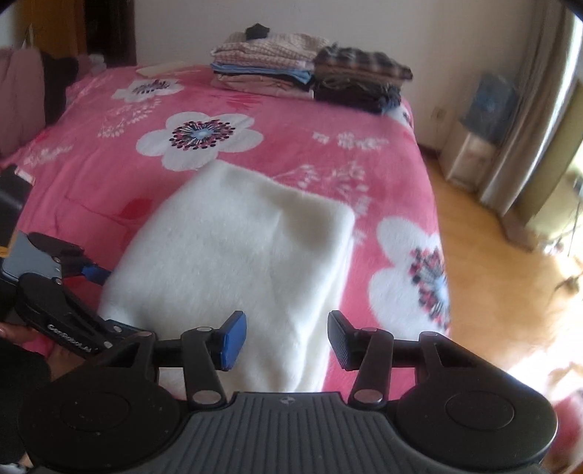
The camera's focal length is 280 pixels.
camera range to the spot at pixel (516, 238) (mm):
1236
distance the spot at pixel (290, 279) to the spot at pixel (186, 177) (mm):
287
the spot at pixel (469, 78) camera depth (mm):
1212
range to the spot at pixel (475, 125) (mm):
1250
